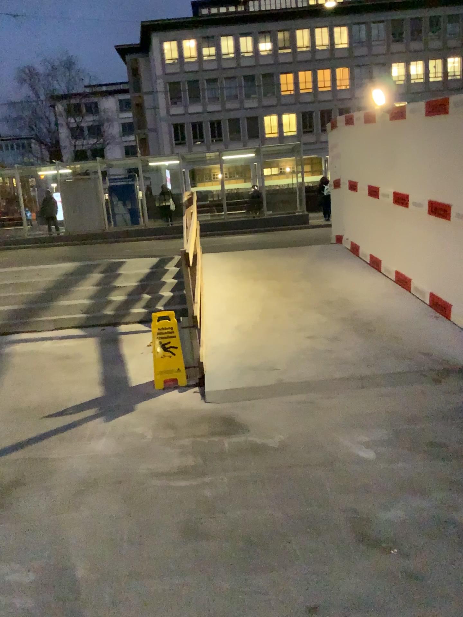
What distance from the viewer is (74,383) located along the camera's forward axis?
4.58m

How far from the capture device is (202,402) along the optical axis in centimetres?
381

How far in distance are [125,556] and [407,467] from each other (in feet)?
4.98

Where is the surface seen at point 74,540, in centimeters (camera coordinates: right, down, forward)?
(-72, 110, 236)

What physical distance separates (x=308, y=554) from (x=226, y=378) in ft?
6.87

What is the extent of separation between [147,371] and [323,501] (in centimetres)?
256

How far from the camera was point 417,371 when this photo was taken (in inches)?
160

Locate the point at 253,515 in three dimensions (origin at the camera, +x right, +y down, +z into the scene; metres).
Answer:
(0.11, 1.02, 2.43)

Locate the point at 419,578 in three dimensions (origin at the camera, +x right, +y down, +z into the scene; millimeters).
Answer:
(734, 1075, 1981)

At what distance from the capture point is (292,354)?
4.56 m

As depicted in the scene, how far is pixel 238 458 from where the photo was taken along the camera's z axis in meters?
2.99

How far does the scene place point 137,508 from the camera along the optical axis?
2555 mm

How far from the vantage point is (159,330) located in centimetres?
449

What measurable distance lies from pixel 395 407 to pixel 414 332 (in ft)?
5.10

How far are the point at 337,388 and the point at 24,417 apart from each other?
7.85ft

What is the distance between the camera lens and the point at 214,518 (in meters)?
2.43

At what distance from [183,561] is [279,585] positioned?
0.42 m

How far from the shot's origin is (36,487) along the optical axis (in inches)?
112
